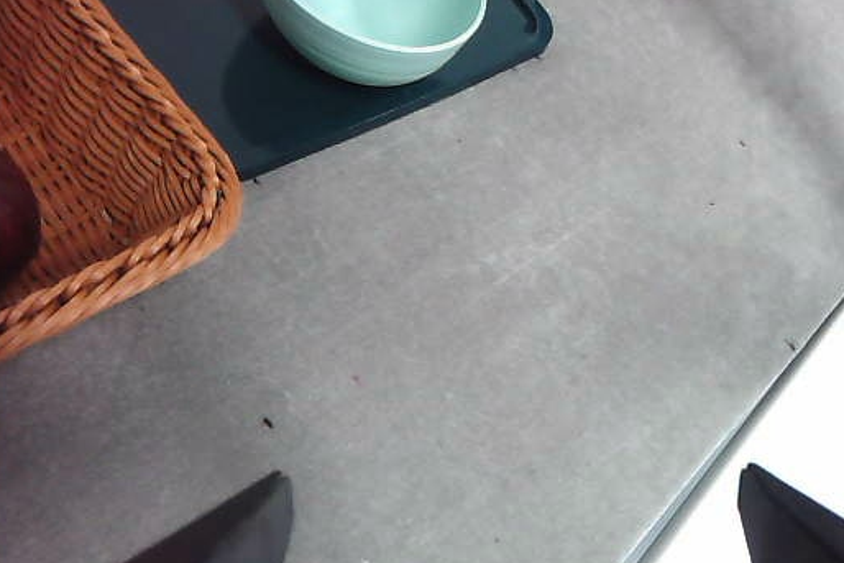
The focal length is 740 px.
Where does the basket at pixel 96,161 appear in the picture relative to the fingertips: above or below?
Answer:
above
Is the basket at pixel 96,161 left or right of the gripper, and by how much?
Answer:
0.176 meters to the left
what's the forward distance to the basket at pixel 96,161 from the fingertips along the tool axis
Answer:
~0.207 meters
